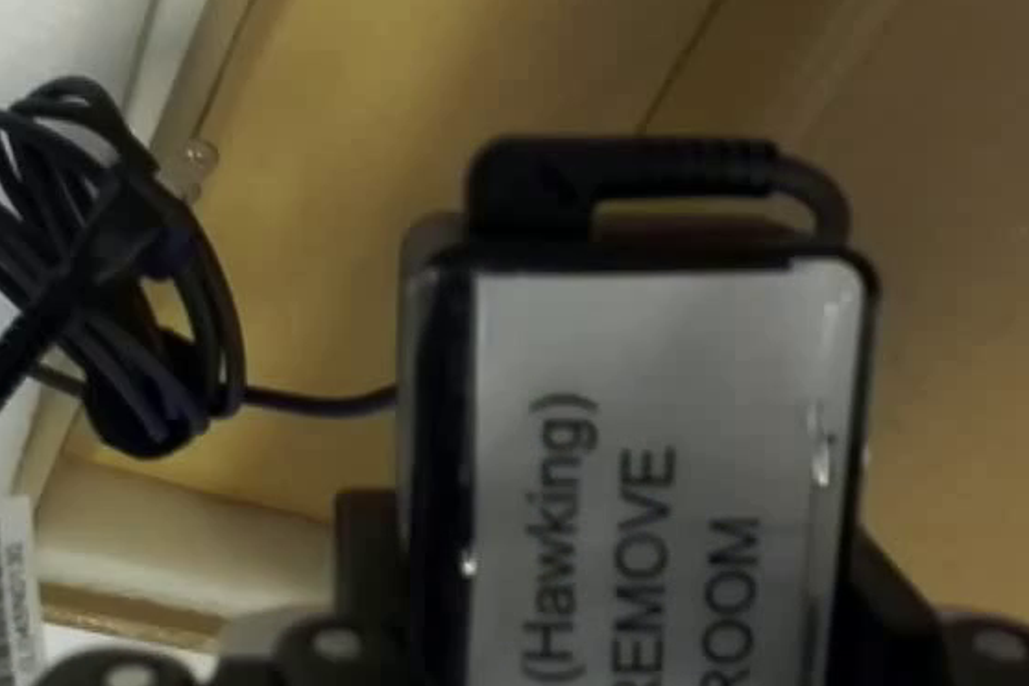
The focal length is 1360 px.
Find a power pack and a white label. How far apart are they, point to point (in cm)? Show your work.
Power pack: pixel (640, 529), depth ~ 14.5 cm
White label: pixel (675, 383), depth ~ 14.2 cm
Difference in the image plane ~ 1.6 cm
Depth difference = 14.5 - 14.2 = 0.3 cm
Distance = sqrt(difference in the image plane**2 + depth difference**2) = sqrt(1.6**2 + 0.3**2) = 1.6 cm
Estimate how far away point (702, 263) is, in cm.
14.0
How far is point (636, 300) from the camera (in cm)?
14.0
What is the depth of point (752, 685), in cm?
14.9
